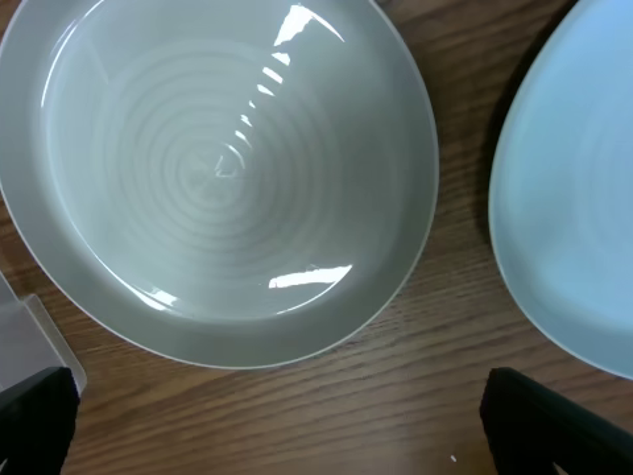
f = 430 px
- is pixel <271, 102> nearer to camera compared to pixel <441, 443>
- Yes
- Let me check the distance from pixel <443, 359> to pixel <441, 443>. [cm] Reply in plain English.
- It comes to 6.0 cm.
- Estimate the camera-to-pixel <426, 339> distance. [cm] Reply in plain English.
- I'd say 21.8 cm.
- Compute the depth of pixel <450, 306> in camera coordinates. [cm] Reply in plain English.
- Around 21.0 cm.
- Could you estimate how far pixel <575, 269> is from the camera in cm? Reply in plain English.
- Its depth is about 19.5 cm.
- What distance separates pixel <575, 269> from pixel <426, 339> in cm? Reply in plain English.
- Around 7.2 cm.
